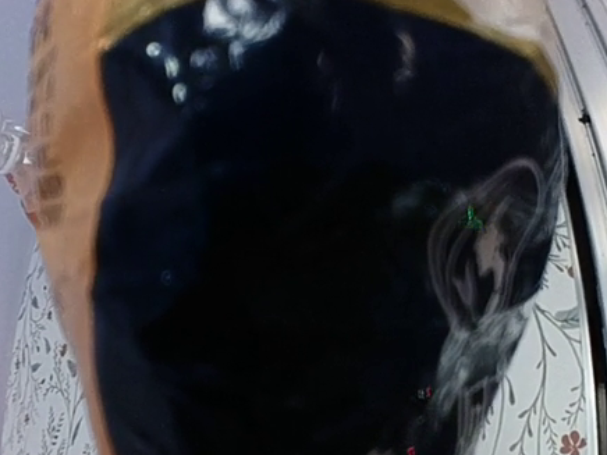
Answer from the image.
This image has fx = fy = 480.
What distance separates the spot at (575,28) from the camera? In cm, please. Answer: approximately 28.3cm
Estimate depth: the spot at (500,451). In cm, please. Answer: approximately 22.2cm
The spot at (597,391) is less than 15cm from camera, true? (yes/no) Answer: no
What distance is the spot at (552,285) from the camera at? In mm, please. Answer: approximately 240mm
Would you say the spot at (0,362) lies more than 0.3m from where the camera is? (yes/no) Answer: yes
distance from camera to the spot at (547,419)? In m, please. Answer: approximately 0.215m
